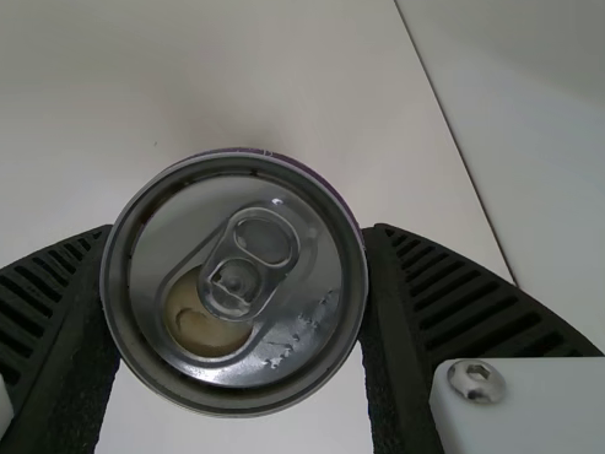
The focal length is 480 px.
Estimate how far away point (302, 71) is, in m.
0.254
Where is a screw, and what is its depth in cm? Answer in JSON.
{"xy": [484, 378], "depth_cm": 6.6}
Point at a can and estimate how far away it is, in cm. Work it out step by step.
Position in the image: (233, 284)
Endpoints: (208, 152), (260, 414)
Span in the image = √((260 − 208)² + (414 − 152)²) = 267 px
True span ≈ 5.3 cm
Depth = focal length × true span / span in the image = 480 × 5.3 / 267 = 9.5 cm
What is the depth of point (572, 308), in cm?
25.8
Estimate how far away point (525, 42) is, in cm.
24.7
